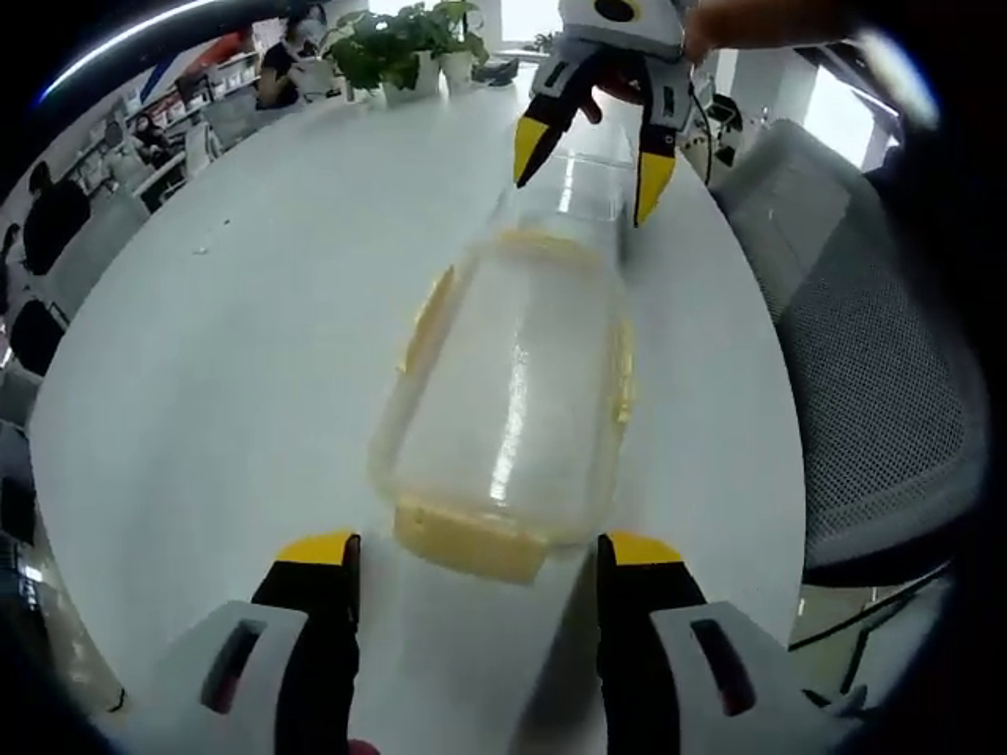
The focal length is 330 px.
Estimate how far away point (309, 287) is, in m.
0.212
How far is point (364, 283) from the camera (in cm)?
21.0
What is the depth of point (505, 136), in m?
0.366
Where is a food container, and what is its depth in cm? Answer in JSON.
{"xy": [494, 449], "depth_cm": 15.2}
